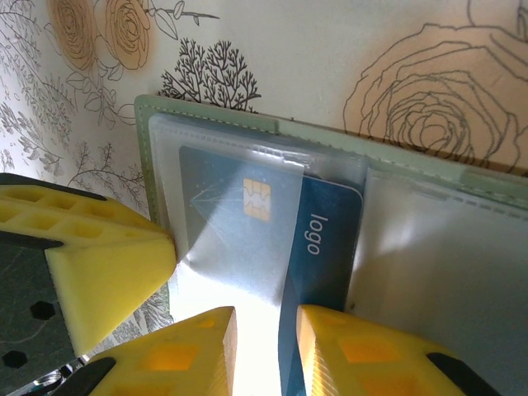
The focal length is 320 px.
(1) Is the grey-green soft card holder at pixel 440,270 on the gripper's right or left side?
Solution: right
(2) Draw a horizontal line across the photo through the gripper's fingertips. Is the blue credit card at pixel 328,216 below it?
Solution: no
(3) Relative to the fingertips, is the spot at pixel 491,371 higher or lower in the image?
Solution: lower
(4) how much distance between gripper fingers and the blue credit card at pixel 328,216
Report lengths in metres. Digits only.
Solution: 0.036
